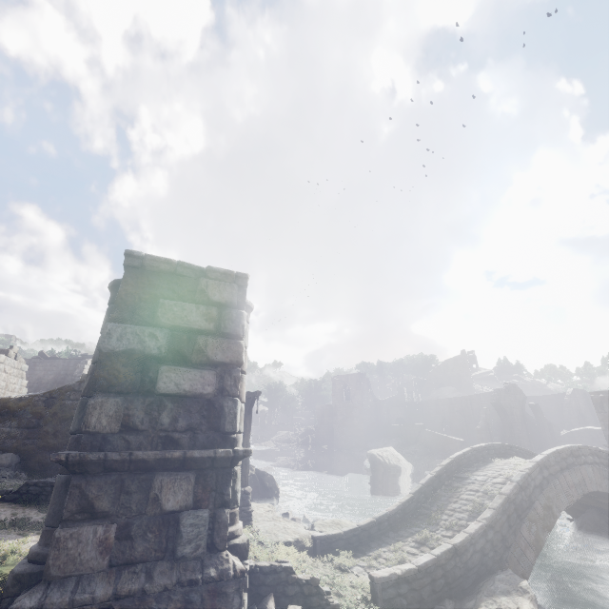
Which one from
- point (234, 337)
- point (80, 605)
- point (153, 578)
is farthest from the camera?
point (234, 337)

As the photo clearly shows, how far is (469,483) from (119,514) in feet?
44.8

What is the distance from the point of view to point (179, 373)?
580 centimetres

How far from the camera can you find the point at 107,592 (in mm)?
4281

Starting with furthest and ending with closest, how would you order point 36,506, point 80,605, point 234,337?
point 36,506
point 234,337
point 80,605

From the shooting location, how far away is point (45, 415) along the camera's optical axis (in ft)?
45.1

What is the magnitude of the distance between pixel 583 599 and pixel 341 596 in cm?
1009

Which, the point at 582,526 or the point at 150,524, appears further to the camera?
the point at 582,526

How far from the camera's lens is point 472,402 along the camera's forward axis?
44.2 metres

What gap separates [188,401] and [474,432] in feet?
159

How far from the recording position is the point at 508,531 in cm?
983

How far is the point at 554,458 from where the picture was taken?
11.8 meters

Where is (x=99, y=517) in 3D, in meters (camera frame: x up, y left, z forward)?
(-3.27, 3.15, 4.68)

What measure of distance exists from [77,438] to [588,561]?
20.9 m

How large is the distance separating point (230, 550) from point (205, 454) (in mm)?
1914

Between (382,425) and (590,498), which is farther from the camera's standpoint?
(382,425)

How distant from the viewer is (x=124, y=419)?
5.26 metres

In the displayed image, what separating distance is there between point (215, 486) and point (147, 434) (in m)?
1.53

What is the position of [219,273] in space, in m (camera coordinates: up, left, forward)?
(0.70, 1.92, 6.87)

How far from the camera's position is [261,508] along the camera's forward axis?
15680mm

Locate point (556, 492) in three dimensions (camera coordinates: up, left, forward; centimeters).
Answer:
(-685, -918, 1110)

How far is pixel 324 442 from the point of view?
52688 millimetres
